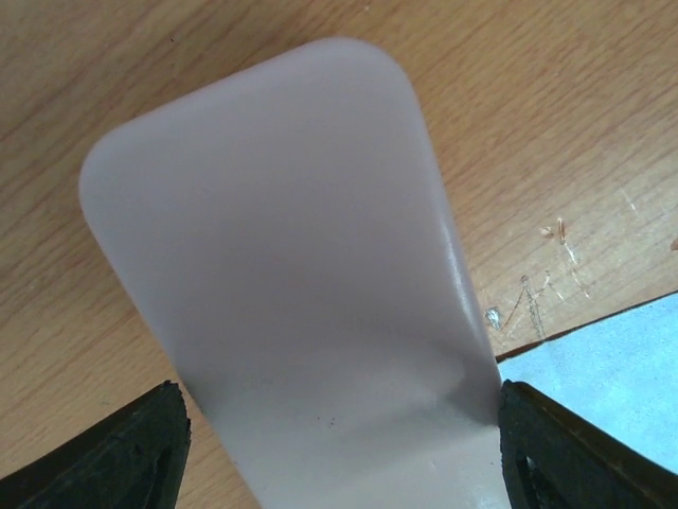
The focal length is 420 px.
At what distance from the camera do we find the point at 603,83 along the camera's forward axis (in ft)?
0.328

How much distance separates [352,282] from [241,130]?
1.42 inches

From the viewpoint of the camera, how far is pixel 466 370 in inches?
3.67

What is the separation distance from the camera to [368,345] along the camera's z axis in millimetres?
90

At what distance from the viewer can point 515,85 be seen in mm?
100

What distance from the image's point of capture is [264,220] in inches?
3.14

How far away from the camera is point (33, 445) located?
13.7 cm

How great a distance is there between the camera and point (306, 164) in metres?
0.076

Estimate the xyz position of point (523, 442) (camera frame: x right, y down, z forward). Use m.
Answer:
(0.039, 0.039, 0.085)

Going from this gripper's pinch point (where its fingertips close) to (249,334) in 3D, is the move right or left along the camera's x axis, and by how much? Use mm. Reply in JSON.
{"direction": "left", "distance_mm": 20}

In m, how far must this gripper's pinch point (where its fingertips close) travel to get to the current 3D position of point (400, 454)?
0.021

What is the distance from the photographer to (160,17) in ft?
0.309

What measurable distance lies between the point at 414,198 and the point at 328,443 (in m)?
0.062

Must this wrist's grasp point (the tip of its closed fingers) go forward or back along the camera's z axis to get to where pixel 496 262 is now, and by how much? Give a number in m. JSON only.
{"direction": "forward", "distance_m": 0.021}

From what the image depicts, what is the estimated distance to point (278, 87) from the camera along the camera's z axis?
0.071 metres

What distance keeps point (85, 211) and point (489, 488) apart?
11.6 centimetres

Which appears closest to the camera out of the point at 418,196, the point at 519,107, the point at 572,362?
the point at 418,196

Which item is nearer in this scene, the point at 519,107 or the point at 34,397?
the point at 519,107

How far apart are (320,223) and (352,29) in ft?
0.162

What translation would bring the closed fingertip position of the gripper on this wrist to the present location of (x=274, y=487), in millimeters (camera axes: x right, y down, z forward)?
(-17, 24, 9)

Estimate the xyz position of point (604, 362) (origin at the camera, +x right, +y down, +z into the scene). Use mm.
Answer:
(83, 33, 127)

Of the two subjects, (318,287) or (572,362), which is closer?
(318,287)

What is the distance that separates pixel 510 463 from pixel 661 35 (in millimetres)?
105

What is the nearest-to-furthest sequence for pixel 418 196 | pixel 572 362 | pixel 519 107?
pixel 418 196
pixel 519 107
pixel 572 362

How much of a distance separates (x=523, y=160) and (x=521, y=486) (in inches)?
2.99

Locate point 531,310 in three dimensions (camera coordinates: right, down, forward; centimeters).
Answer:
(5.8, 1.6, 12.2)

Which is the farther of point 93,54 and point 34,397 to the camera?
point 34,397
